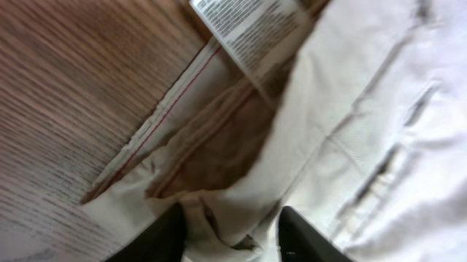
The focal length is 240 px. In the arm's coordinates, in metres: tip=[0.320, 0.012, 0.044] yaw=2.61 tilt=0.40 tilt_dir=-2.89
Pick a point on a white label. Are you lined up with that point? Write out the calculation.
White label: pixel (260, 28)
Spot straight below the gripper: (214, 184)
Gap right in the picture ≈ 0.025 m
Gap up in the picture ≈ 0.081 m
Picture right, in the arm's axes = (cos(yaw), sin(yaw)) = (cos(2.61), sin(2.61)) = (-0.862, 0.507)
Picture up, in the arm's axes = (-sin(yaw), cos(yaw)) = (-0.507, -0.862)
Move = gap right × picture right + gap up × picture up = 0.025 × (-0.862, 0.507) + 0.081 × (-0.507, -0.862) = (-0.063, -0.057) m
New position = tip + move = (0.320, 0.012) + (-0.063, -0.057) = (0.257, -0.045) m
Distance to move = √((-0.063)² + (-0.057)²) = 0.085 m
Lined up (within 0.02 m)? 0.085 ≥ 0.02, so no
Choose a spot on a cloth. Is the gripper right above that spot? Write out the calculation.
Cloth: pixel (352, 156)
Spot straight below the gripper: (214, 184)
Gap right in the picture ≈ 0.085 m
Gap up in the picture ≈ 0.011 m
Picture right, in the arm's axes = (cos(yaw), sin(yaw)) = (cos(2.61), sin(2.61)) = (-0.862, 0.507)
Picture up, in the arm's axes = (-sin(yaw), cos(yaw)) = (-0.507, -0.862)
Move = gap right × picture right + gap up × picture up = 0.085 × (-0.862, 0.507) + 0.011 × (-0.507, -0.862) = (-0.079, 0.034) m
New position = tip + move = (0.320, 0.012) + (-0.079, 0.034) = (0.241, 0.046) m
Distance to move = √((-0.079)² + 0.034²) = 0.086 m
Lined up (within 0.02 m)? 0.086 ≥ 0.02, so no
